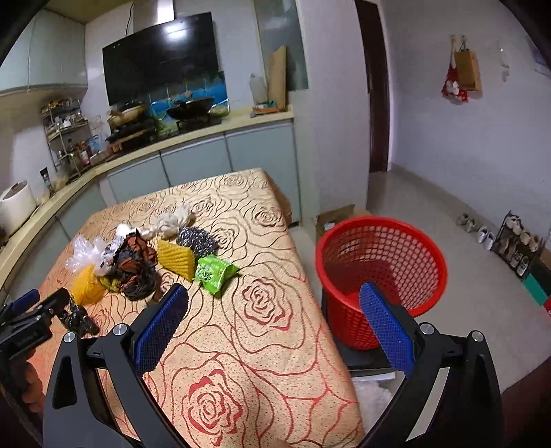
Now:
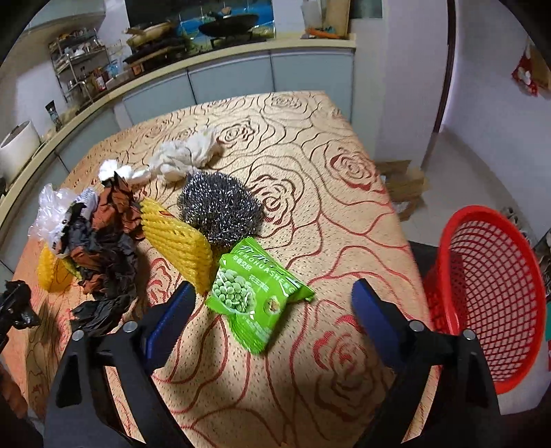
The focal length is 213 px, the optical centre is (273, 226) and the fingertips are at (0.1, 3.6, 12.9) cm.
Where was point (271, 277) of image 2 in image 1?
[219, 262]
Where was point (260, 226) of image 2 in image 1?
[217, 251]
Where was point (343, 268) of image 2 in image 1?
[256, 261]
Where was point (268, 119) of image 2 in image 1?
[221, 195]
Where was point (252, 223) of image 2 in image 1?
[212, 248]
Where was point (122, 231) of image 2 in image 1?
[144, 259]
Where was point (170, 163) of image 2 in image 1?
[167, 225]
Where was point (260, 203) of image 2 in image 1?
[217, 241]
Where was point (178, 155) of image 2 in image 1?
[171, 220]
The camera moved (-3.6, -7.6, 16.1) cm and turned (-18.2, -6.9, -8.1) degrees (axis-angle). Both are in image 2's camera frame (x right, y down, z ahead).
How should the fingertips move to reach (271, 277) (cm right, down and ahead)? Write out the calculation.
Same point in image 1: (219, 262)
Lens distortion: small
Without the rotation = (219, 262) rotated by (18.2, 6.9, 8.1) degrees = (246, 188)
Parallax in y = 188 - 277 = -89 px
Pixels from centre = 188 - 226 = -38 px
Depth = (focal length * move down - pixels from centre * move ahead) / parallax = (213 * (-7.6) - (-38) * 16.1) / (-89) = (-1618.8 - (-611.8)) / (-89) = -1007 / (-89) = 11.3 cm
Right of the camera = (x - centre x) * depth / focal length = (271 - 273) * 11.3 / 213 = -0.1 cm
Down from the camera = (y - centre y) * depth / focal length = (277 - 226) * 11.3 / 213 = 2.7 cm
From the fingertips = (right, down, depth) - fingertips = (-0.1, 2.7, 11.3) - (0.1, 3.6, 12.9) = (-0.2, -0.9, -1.6) cm
Is that point where the fingertips would close? maybe
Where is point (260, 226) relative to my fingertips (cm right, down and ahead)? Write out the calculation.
Same point in image 1: (217, 251)
Lens distortion: small
Without the rotation = (217, 251) rotated by (18.2, 6.9, 8.1) degrees = (245, 177)
Parallax in y = 177 - 226 = -49 px
Pixels from centre = 177 - 226 = -49 px
Depth = (focal length * move down - pixels from centre * move ahead) / parallax = (213 * (-7.6) - (-49) * 16.1) / (-49) = (-1618.8 - (-788.9)) / (-49) = -829.9 / (-49) = 16.9 cm
Right of the camera = (x - centre x) * depth / focal length = (260 - 273) * 16.9 / 213 = -1.0 cm
Down from the camera = (y - centre y) * depth / focal length = (226 - 226) * 16.9 / 213 = 0.0 cm
From the fingertips = (right, down, depth) - fingertips = (-1.0, 0.0, 16.9) - (0.1, 3.6, 12.9) = (-1.1, -3.6, 4.0) cm
Is that point where the fingertips would close? no
